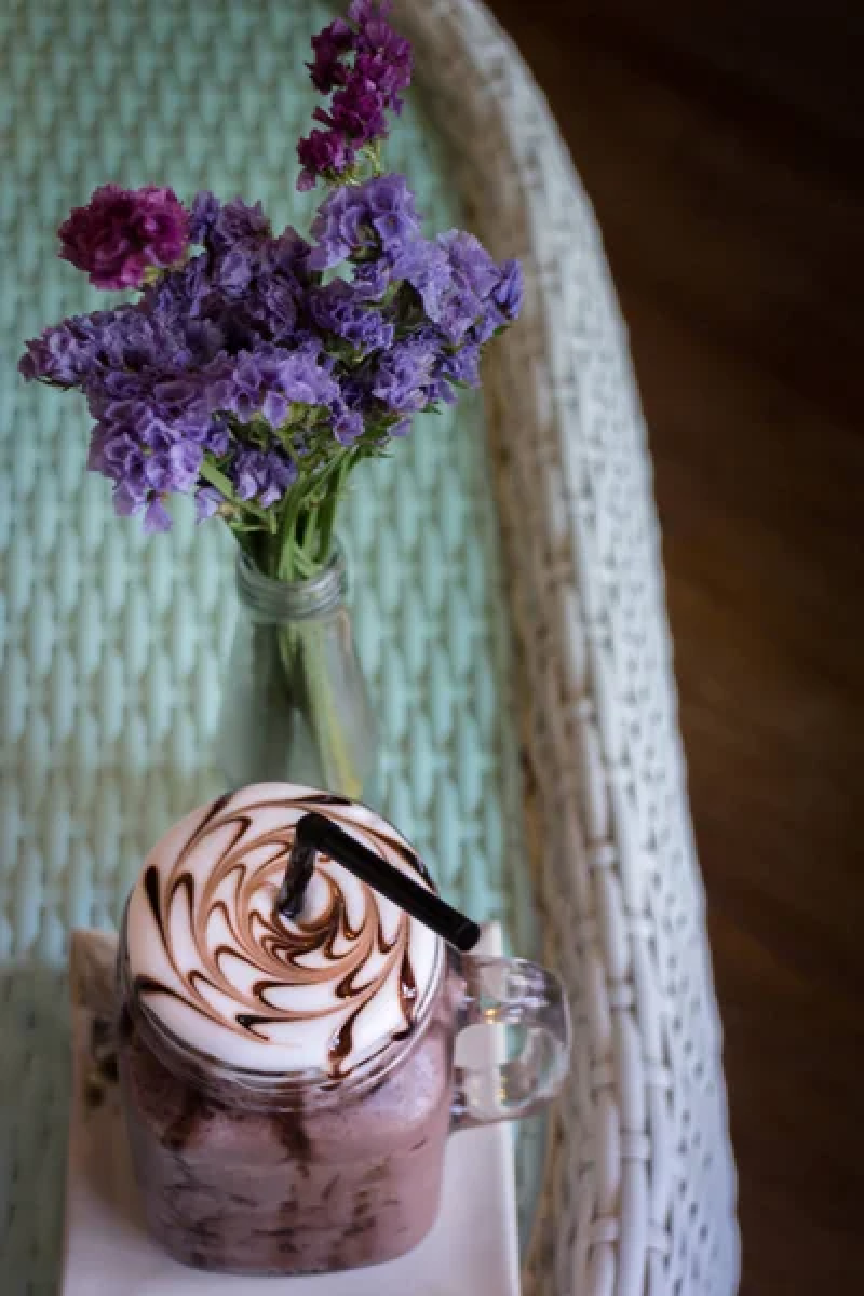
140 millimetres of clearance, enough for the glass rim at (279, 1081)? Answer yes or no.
Yes
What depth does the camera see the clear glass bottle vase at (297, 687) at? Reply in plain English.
802 millimetres, roughly.
